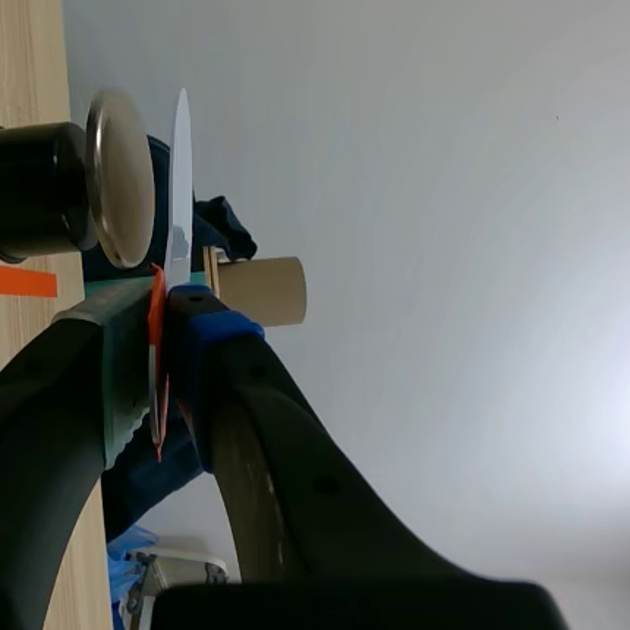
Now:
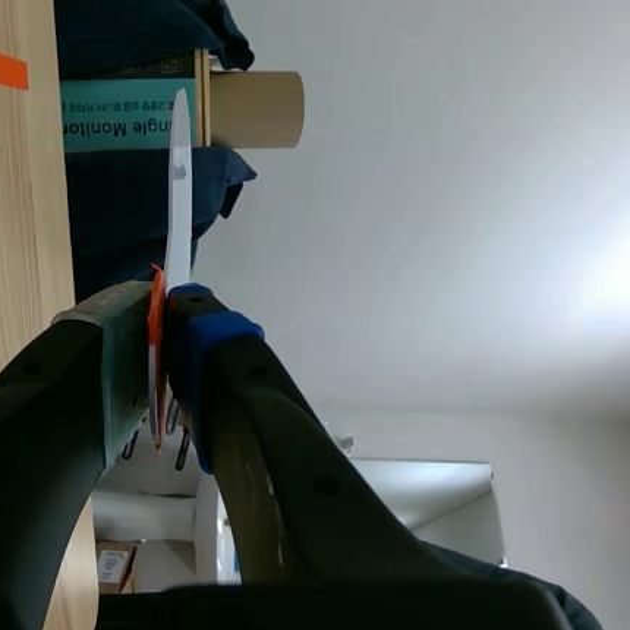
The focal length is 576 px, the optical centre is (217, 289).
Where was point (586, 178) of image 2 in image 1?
[596, 317]
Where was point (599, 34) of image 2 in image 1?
[571, 190]
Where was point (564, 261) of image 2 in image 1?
[598, 401]
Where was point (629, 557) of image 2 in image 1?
out of view
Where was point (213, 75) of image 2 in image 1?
[220, 266]
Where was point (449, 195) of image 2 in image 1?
[464, 346]
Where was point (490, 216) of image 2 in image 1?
[510, 362]
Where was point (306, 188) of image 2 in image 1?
[324, 352]
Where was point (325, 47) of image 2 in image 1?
[323, 225]
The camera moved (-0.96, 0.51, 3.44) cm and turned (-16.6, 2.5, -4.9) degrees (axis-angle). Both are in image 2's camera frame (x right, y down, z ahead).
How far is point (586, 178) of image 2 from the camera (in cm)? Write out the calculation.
Match in image 1: (596, 317)
Lens distortion: too large to triangulate
Estimated depth ≈ 119.1 cm
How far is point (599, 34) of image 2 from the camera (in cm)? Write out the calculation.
Match in image 1: (571, 190)
Lens distortion: too large to triangulate
Estimated depth ≈ 94.5 cm
